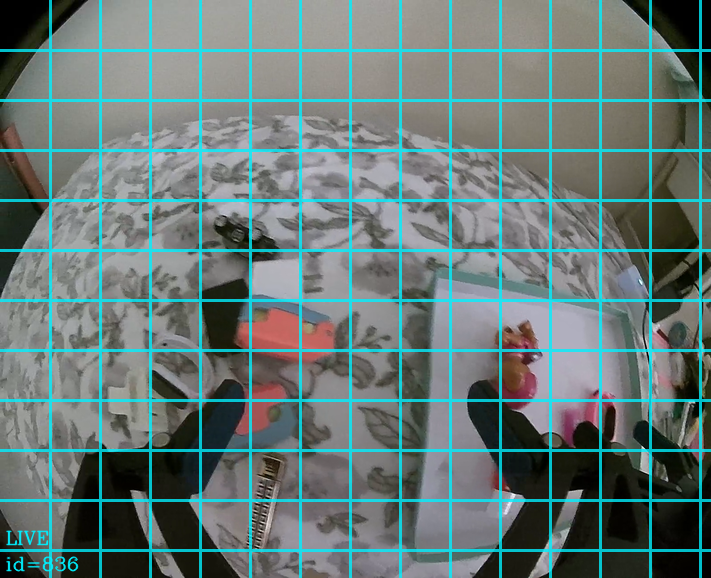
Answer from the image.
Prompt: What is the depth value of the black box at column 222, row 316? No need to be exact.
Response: 190 millimetres.

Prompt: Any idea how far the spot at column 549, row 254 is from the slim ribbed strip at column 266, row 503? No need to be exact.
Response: 391 millimetres.

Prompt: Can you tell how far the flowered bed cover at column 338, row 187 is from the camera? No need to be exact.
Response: 289 millimetres.

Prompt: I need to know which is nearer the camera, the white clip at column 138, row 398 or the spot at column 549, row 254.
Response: The white clip at column 138, row 398.

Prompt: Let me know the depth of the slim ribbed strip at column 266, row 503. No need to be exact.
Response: 142 millimetres.

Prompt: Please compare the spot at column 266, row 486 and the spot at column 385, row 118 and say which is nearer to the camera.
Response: The spot at column 266, row 486.

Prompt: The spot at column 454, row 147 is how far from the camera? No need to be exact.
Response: 362 millimetres.

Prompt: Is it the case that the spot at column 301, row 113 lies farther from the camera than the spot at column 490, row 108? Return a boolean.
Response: True

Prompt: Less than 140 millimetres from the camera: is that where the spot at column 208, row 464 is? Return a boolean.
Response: True

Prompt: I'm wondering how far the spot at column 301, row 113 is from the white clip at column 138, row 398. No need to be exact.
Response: 488 millimetres.

